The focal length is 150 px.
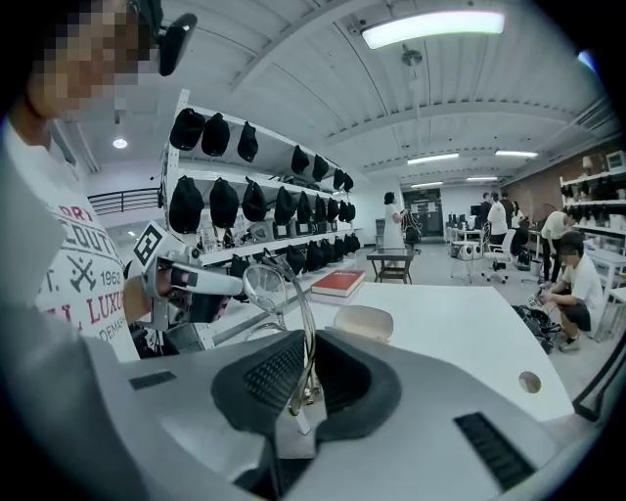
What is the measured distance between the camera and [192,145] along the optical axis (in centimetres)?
52.2

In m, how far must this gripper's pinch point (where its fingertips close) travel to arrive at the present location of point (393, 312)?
0.477

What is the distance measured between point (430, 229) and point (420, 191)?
56.35 inches

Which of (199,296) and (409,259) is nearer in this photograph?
(199,296)

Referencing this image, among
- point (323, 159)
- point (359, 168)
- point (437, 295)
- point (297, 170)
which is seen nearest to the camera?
point (437, 295)

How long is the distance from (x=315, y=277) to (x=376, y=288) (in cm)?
78.7

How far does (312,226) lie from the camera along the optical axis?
1.568 meters

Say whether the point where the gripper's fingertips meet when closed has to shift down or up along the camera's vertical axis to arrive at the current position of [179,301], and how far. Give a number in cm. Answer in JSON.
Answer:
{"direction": "down", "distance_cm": 2.5}

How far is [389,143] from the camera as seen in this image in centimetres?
267.2

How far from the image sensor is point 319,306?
0.578 meters

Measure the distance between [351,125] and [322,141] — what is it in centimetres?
65.1

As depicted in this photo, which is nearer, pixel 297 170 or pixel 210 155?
pixel 210 155

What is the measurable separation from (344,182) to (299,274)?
1.355 meters

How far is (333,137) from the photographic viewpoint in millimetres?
2390

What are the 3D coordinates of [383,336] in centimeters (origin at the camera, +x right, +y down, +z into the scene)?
(17.6, 20.5, 32.0)

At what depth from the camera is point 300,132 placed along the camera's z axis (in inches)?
86.62

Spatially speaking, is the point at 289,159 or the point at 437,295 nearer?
the point at 437,295

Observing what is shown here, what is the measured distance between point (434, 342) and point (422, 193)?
5.941 metres

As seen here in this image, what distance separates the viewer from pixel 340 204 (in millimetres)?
1722

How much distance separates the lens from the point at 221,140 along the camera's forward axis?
1.962 feet

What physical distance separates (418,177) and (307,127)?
444.1 cm

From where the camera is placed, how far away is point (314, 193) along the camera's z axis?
4.296 ft

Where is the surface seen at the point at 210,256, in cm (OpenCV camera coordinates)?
(-51.1, 1.4, 64.7)

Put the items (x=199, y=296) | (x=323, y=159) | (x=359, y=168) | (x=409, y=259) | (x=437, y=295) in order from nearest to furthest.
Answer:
(x=199, y=296), (x=437, y=295), (x=323, y=159), (x=409, y=259), (x=359, y=168)

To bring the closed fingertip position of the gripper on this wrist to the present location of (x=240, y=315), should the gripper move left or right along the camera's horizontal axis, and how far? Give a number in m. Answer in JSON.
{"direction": "left", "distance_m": 0.427}

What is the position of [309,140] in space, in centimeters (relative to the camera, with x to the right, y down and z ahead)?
(-7.8, -223.6, 247.9)

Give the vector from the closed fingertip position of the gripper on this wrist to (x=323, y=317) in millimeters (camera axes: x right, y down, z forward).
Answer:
(41, 171, 389)
